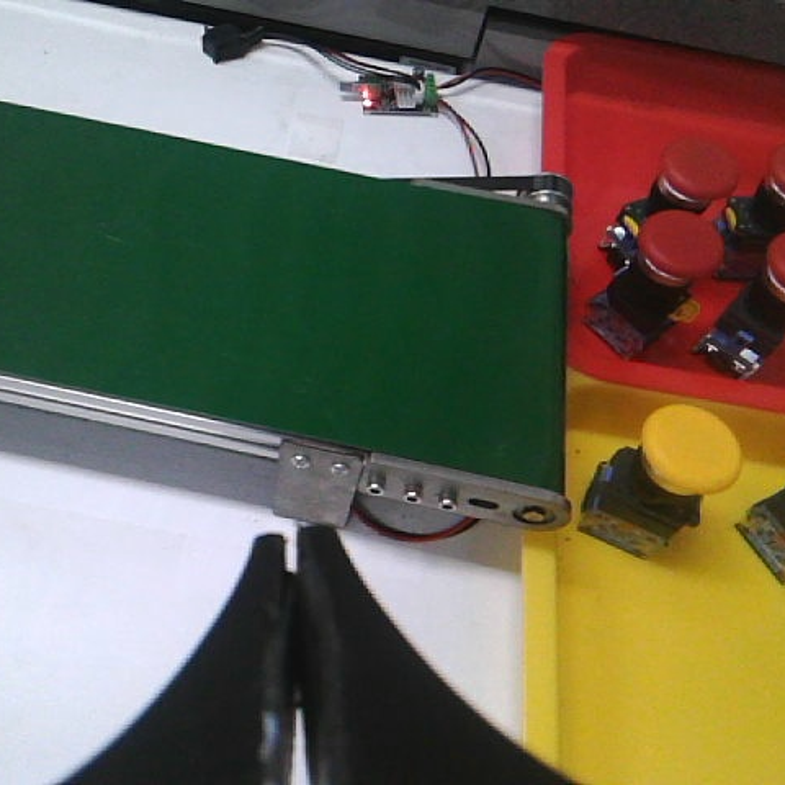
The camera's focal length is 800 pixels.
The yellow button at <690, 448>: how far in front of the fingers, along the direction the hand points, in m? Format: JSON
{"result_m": 0.184}
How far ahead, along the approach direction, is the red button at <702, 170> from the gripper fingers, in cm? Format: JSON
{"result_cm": 30.5}
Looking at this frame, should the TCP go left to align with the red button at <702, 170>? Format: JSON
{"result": false}
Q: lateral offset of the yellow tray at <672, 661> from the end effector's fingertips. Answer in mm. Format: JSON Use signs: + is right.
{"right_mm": 158}
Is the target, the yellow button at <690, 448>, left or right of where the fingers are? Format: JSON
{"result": "right"}
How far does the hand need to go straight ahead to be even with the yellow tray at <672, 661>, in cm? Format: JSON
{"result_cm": 18.1}
